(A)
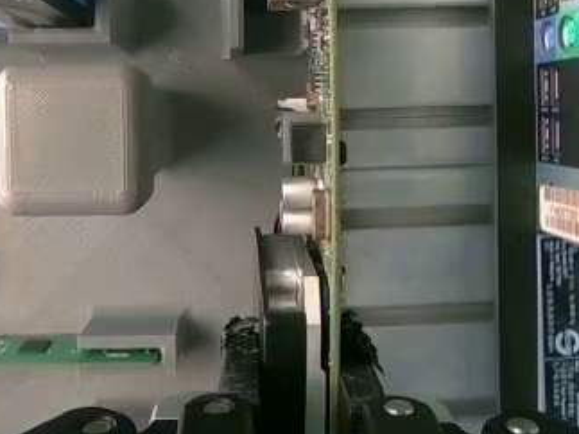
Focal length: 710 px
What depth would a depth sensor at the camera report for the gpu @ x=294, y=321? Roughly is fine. 5 in
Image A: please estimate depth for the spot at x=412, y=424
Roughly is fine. 4 in
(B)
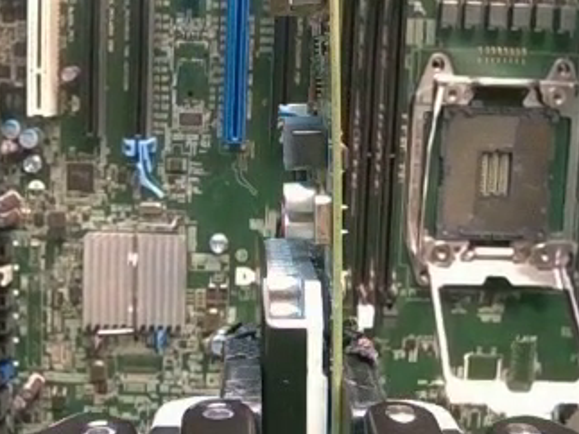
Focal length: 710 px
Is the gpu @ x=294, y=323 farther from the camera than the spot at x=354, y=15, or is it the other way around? the spot at x=354, y=15
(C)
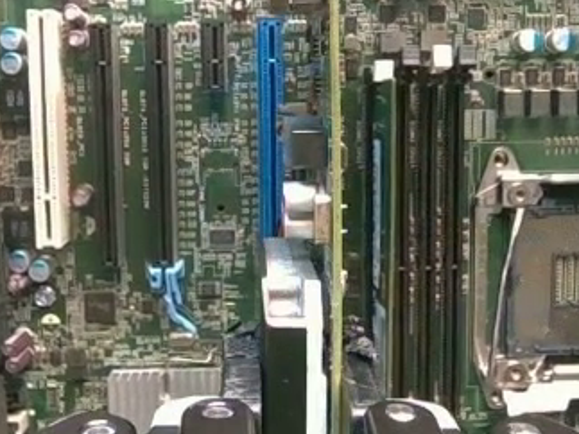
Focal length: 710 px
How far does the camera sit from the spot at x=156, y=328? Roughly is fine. 11 in
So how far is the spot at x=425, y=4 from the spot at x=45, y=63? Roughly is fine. 6 in
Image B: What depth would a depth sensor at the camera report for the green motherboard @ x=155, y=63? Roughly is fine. 12 in
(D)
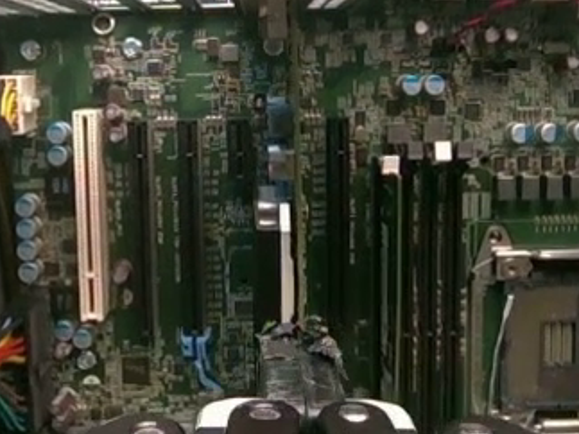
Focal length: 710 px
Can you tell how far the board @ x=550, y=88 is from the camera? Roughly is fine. 12 in
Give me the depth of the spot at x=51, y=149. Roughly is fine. 11 in
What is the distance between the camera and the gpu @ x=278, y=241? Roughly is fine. 9 in
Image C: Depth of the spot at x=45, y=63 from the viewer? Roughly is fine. 10 in
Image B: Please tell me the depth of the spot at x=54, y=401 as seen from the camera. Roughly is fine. 13 in
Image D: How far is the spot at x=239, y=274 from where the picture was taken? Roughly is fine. 12 in
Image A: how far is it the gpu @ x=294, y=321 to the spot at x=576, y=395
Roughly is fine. 7 in
